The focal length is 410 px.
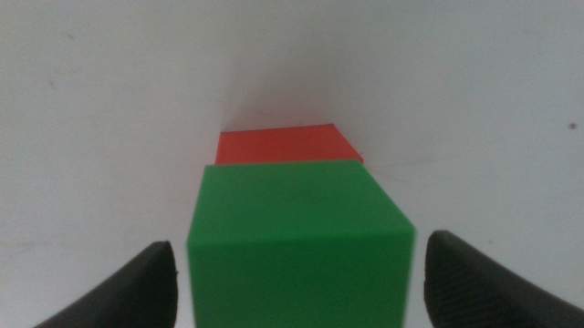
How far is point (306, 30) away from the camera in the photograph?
15.9cm

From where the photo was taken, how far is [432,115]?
17.8 cm

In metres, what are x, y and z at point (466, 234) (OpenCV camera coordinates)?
(0.085, 0.034, 0.202)

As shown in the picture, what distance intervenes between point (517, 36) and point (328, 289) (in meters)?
0.145

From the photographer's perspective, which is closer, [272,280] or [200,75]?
[272,280]

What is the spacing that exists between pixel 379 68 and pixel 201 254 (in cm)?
11.8

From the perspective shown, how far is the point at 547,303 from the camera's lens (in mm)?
78

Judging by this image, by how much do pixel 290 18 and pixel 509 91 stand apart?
0.099 m

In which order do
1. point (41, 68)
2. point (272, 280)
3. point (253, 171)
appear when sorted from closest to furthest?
point (272, 280) < point (253, 171) < point (41, 68)

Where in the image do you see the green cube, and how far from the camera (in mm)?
[299, 241], 81 mm

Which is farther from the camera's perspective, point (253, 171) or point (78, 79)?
point (78, 79)

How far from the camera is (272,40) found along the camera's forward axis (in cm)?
15.8

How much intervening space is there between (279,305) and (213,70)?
103 mm

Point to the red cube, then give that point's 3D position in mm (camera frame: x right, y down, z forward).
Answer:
[285,144], at (-2, -7, 152)

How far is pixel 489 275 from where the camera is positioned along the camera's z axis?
90mm

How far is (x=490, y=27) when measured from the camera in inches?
6.66

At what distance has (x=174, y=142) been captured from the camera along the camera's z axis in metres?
0.166

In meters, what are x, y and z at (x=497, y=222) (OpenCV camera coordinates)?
(0.100, 0.029, 0.202)

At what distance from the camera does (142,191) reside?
17.1cm
